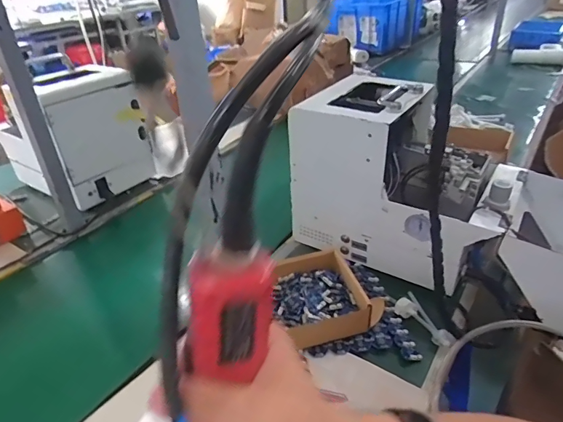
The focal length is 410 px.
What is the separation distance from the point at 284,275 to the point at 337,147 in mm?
225

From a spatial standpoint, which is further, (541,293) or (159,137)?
(159,137)

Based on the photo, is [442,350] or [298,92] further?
[298,92]

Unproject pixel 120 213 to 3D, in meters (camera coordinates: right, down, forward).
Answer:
(-0.391, 0.006, 1.007)

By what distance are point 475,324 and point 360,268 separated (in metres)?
0.196

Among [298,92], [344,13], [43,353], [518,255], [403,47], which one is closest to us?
[518,255]

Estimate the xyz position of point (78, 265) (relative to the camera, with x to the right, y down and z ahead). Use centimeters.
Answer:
(-47.1, 12.7, 96.0)

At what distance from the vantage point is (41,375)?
2.907 ft

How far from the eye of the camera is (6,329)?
0.865 metres

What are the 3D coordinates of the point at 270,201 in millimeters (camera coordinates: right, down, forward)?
(-19, -17, 755)

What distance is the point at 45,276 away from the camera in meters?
0.923

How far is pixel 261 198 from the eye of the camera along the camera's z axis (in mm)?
750

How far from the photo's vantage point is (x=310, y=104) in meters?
0.661

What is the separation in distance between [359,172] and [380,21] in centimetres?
169.3

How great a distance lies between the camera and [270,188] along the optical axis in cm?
73.8

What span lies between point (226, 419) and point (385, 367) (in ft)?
1.391

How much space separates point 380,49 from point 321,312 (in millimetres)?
2000

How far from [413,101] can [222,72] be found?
0.867 m

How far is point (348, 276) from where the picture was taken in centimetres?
63.2

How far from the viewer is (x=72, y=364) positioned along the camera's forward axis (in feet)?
3.046

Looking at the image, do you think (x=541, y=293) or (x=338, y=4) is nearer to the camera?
(x=541, y=293)

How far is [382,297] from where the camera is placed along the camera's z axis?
65.6 cm

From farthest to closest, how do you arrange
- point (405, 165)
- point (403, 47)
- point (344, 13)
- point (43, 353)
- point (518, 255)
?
point (403, 47) > point (344, 13) > point (43, 353) > point (405, 165) > point (518, 255)
